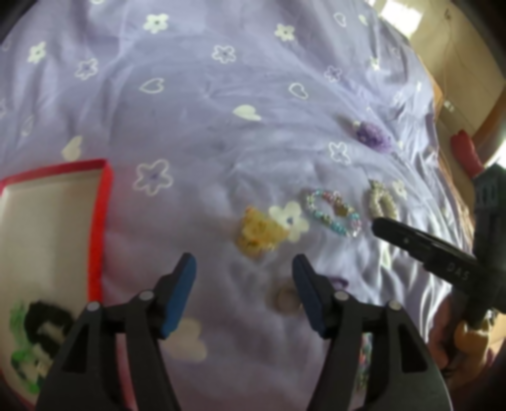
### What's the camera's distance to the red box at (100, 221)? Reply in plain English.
Somewhere near 13.8 cm.

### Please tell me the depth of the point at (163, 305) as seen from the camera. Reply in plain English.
The camera is 7.0 cm from the point at (163, 305).

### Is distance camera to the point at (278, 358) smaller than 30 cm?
Yes

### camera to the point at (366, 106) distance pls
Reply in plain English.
The depth is 38.0 cm.

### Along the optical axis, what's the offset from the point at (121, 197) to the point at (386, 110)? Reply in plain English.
Just about 21.9 cm.

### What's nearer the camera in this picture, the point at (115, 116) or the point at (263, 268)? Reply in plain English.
The point at (263, 268) is the nearer one.

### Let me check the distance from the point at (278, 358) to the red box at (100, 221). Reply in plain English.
Around 18.9 cm, point to point.

